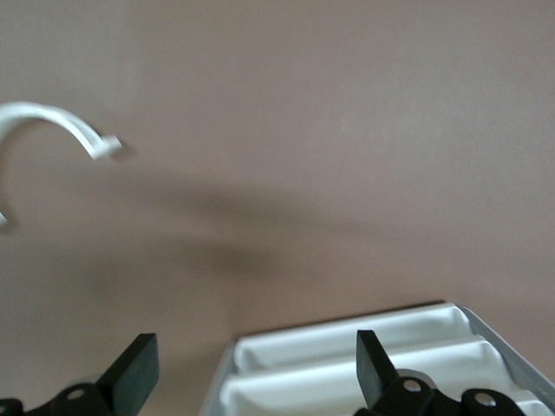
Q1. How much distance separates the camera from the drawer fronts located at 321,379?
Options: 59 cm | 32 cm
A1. 32 cm

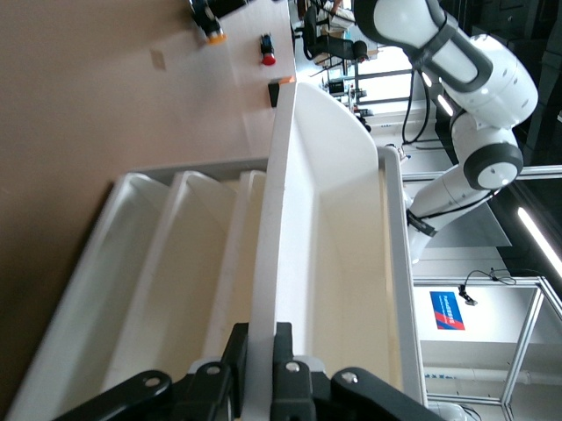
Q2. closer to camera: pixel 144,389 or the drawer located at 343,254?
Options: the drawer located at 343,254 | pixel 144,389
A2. pixel 144,389

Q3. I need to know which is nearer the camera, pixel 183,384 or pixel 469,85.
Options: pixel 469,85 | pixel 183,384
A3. pixel 183,384

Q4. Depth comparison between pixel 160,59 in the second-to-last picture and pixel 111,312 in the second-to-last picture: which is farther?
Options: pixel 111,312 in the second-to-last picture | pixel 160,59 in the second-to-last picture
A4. pixel 111,312 in the second-to-last picture

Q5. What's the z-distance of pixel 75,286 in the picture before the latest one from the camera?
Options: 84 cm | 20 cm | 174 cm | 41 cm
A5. 41 cm

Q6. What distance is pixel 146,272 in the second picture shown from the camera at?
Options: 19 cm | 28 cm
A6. 28 cm

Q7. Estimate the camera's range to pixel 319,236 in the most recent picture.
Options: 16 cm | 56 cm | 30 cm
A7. 30 cm

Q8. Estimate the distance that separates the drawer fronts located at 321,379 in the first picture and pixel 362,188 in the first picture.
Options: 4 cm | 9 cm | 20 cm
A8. 20 cm

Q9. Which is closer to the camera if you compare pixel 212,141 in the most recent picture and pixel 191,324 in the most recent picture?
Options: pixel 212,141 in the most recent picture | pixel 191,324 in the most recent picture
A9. pixel 191,324 in the most recent picture

